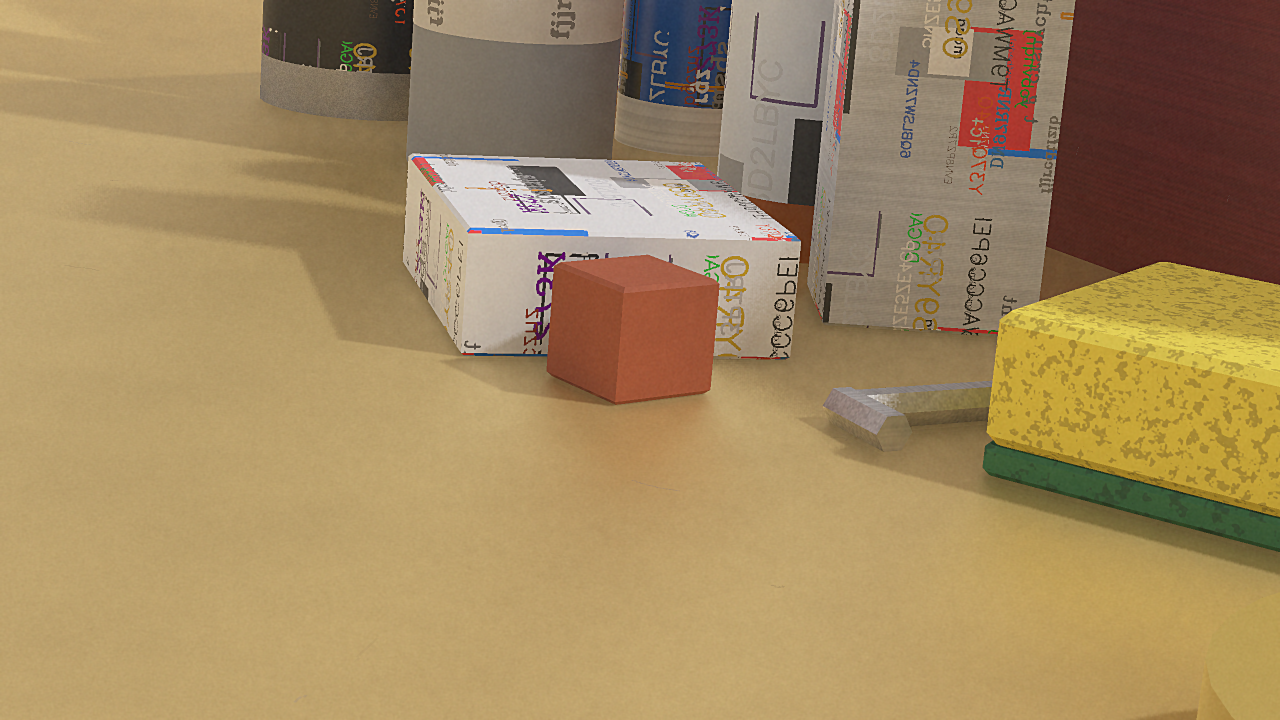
* **the surface at [576, 373] depth:** 52 centimetres.
* **line length the hex key at [905, 410] to the box at [588, 211]:** 9 centimetres.
* **the block at [632, 328] distance from the surface at [277, 94]:** 33 centimetres.
* **the block at [632, 328] distance from lens:** 51 centimetres.
* **viewer distance to the surface at [925, 194]:** 58 centimetres.
* **3D distance between the surface at [804, 272] and the surface at [271, 445]:** 21 centimetres.
* **depth to the box at [588, 211]:** 56 centimetres.
